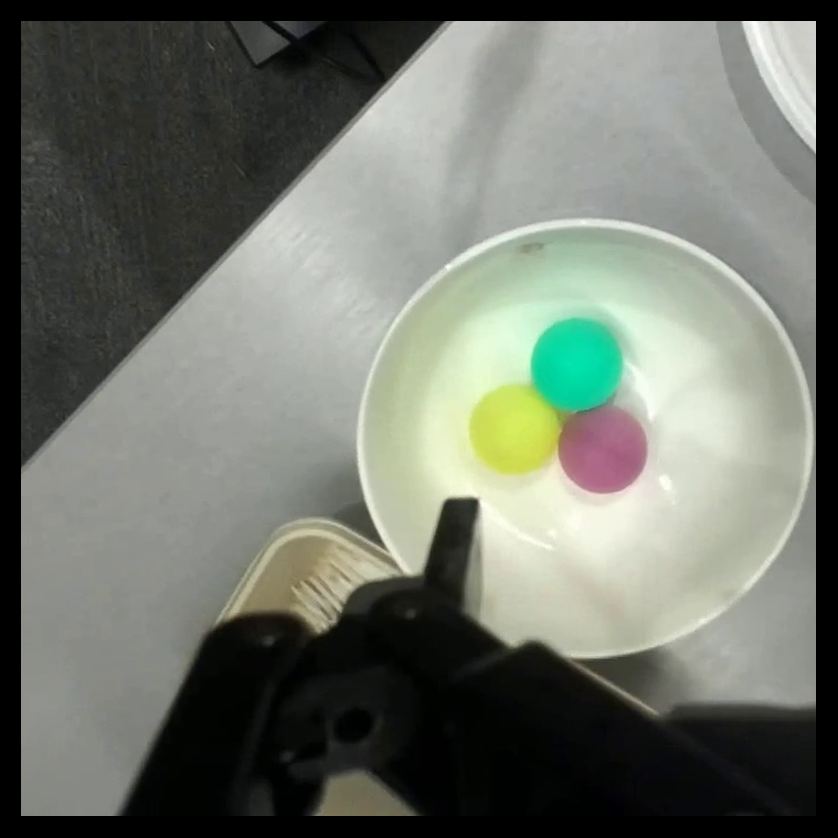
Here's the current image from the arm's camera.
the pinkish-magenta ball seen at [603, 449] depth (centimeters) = 34.3
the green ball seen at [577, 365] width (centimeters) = 3.9
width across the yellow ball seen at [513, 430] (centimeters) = 4.0
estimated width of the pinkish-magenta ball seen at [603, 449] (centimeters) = 3.8
